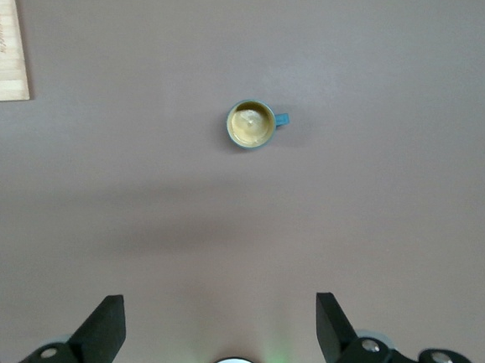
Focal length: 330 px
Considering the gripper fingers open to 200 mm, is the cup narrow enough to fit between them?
Yep.
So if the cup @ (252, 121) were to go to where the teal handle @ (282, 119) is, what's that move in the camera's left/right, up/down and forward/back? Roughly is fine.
Right: 55 mm; up: 3 mm; back: 12 mm.
